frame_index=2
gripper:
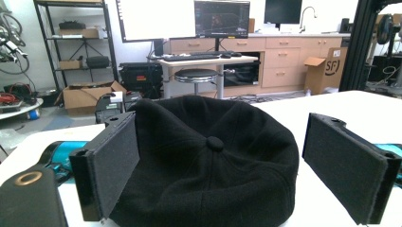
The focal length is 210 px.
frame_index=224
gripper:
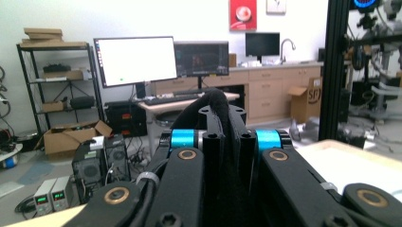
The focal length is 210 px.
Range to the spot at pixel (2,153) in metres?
2.09
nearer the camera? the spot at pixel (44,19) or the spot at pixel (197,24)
spot at pixel (44,19)
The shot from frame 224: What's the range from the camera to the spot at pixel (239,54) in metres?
3.24
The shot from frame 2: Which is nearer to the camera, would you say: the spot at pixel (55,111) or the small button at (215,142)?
small button at (215,142)
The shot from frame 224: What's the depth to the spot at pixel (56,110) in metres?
2.57
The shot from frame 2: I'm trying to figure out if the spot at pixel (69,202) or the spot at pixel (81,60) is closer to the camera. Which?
spot at pixel (69,202)
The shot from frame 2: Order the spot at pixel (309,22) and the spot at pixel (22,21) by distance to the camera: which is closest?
spot at pixel (22,21)
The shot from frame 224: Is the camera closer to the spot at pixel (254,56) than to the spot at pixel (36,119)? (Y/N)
N
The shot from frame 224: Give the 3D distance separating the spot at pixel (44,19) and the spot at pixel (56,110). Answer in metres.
1.13
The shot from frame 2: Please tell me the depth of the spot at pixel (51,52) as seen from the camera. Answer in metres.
2.68
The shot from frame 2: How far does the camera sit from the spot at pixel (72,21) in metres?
2.59
